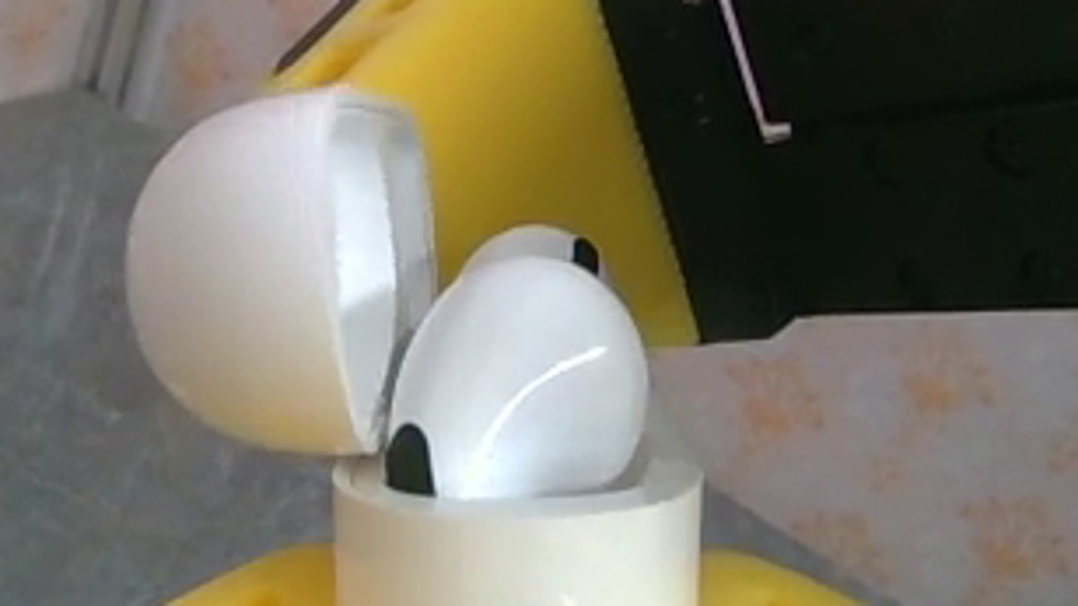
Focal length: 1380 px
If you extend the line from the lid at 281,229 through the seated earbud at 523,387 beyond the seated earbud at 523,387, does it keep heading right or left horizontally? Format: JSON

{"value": "right"}

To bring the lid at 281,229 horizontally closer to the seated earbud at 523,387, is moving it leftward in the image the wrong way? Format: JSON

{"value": "yes"}

